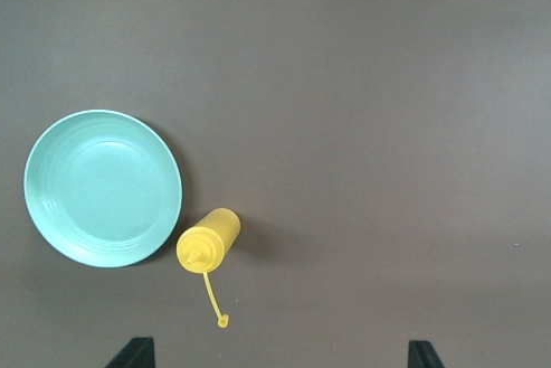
**Question:** Which has the larger distance to the camera, the mint-green plate seen at (103, 181) or the yellow plastic squeeze bottle seen at (205, 243)?
**Answer:** the mint-green plate

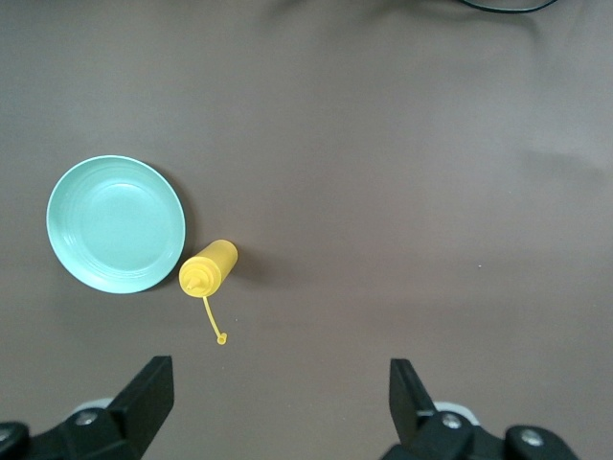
**Question:** Which has the larger distance to the camera, the mint-green plate seen at (116, 219) or the yellow plastic squeeze bottle seen at (203, 272)?
**Answer:** the mint-green plate

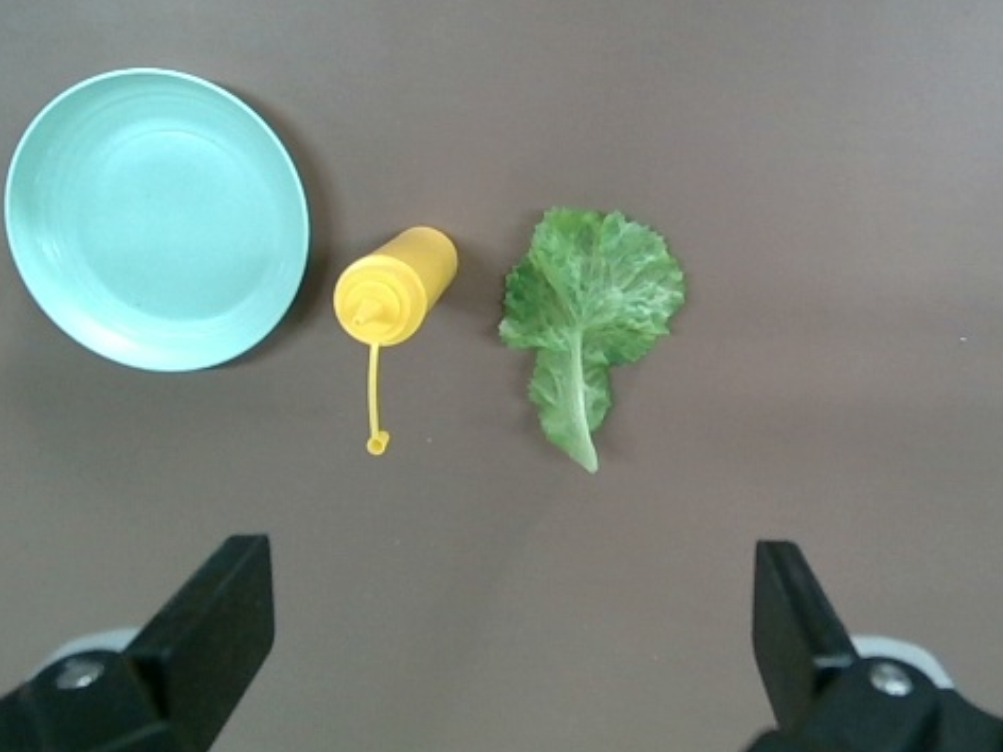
**Question:** Which has the larger distance to the camera, the yellow squeeze bottle seen at (387, 289) or the green lettuce leaf seen at (596, 289)?
**Answer:** the green lettuce leaf

